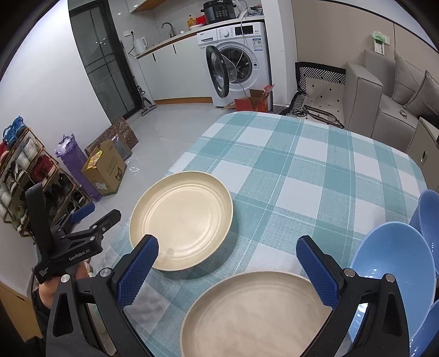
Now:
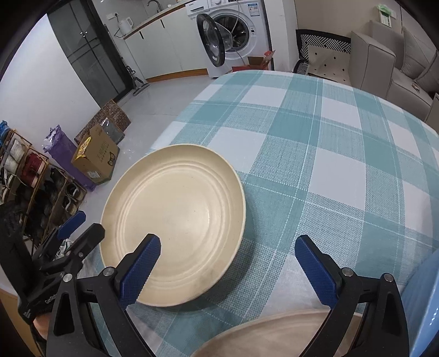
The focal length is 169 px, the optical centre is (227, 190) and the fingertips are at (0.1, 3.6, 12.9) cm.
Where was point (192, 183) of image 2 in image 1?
[200, 197]
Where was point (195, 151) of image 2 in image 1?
[203, 177]
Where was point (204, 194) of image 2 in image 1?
[208, 204]
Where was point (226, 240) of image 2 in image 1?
[220, 232]
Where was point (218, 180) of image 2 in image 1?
[217, 196]
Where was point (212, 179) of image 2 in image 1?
[213, 195]
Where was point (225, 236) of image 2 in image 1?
[220, 230]
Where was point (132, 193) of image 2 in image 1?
[155, 202]
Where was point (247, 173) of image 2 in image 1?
[236, 193]
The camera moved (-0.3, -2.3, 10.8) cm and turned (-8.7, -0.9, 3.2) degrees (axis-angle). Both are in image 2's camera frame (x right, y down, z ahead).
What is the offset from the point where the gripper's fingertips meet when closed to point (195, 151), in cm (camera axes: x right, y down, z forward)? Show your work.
Same point in image 1: (203, 177)
Lens distortion: small
With the camera's turn undone = (203, 177) rotated by (8.7, 0.9, -3.2) degrees = (204, 152)
Disparity in x = 204 - 195 = 9 px, too small to triangulate
Estimated depth ≈ 20.7 cm
Right of the camera = (x - centre x) · depth / focal length = (195 - 227) · 20.7 / 169 = -3.9 cm
Down from the camera = (y - centre y) · depth / focal length = (151 - 190) · 20.7 / 169 = -4.8 cm
Offset = (right, down, depth) - fingertips = (-3.9, -4.8, 20.7) - (0.1, 3.6, 12.9) = (-4.0, -8.4, 7.8) cm
Is that point where the fingertips would close? no
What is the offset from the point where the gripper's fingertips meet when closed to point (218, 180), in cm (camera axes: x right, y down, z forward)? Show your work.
Same point in image 1: (217, 196)
Lens distortion: small
With the camera's turn undone = (217, 196) rotated by (8.7, 0.9, -3.2) degrees = (219, 171)
Disparity in y = 171 - 180 = -9 px, too small to triangulate
Estimated depth ≈ 19.2 cm
Right of the camera = (x - centre x) · depth / focal length = (218 - 227) · 19.2 / 169 = -1.0 cm
Down from the camera = (y - centre y) · depth / focal length = (180 - 190) · 19.2 / 169 = -1.1 cm
Offset = (right, down, depth) - fingertips = (-1.0, -1.1, 19.2) - (0.1, 3.6, 12.9) = (-1.1, -4.7, 6.3) cm
Is that point where the fingertips would close? no
